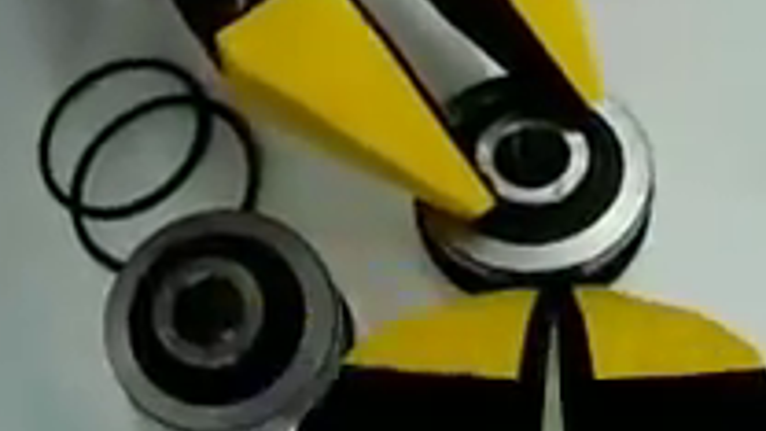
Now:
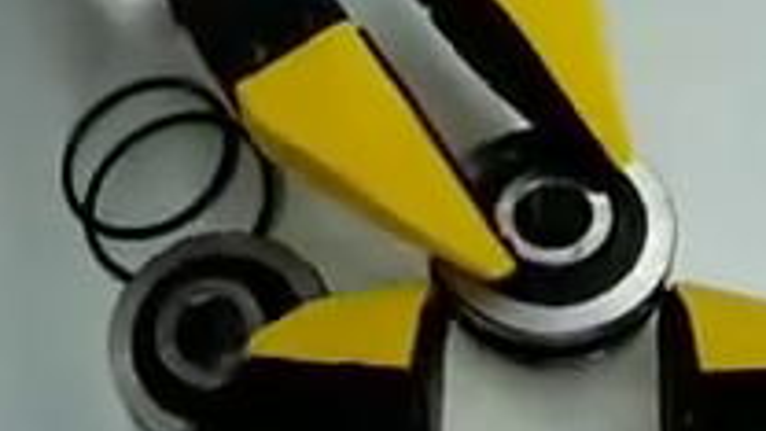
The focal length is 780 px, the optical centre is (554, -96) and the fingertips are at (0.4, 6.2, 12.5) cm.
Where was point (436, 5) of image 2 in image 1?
out of view
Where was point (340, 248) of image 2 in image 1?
[323, 217]
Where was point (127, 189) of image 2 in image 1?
[112, 172]
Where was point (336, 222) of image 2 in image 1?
[319, 191]
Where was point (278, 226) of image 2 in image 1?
[264, 199]
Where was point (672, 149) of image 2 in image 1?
[642, 87]
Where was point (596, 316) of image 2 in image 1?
[575, 253]
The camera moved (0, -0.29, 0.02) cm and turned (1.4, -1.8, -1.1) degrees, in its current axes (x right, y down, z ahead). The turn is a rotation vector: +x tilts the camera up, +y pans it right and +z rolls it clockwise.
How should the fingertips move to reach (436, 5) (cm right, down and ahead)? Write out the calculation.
In image 1: out of view, so can't triangulate
Depth by eye ≈ 13.6 cm
Right of the camera = (x − centre x) × depth ÷ focal length = (436 − 554) × 13.6 ÷ 780 = -2.1 cm
Down from the camera = (y − centre y) × depth ÷ focal length = (5 − (-96)) × 13.6 ÷ 780 = 1.8 cm
Offset = (right, down, depth) − fingertips = (-2.1, 1.8, 13.6) − (0.4, 6.2, 12.5) = (-2.5, -4.4, 1.1) cm
Between the fingers? no
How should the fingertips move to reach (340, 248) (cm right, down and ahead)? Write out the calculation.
In image 1: (323, 217)
Lens distortion: too large to triangulate
Depth by eye ≈ 13.6 cm
Right of the camera ≈ -4.1 cm
Down from the camera ≈ 6.6 cm
Offset = (right, down, depth) − fingertips = (-4.1, 6.6, 13.6) − (0.4, 6.2, 12.5) = (-4.5, 0.4, 1.1) cm
Between the fingers? maybe
